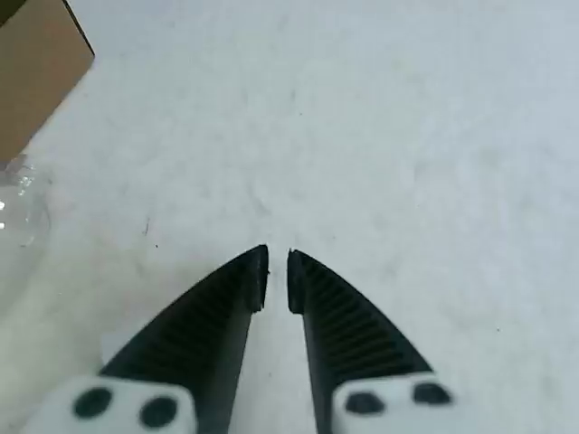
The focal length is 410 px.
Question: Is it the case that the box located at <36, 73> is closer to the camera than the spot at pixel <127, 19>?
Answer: Yep

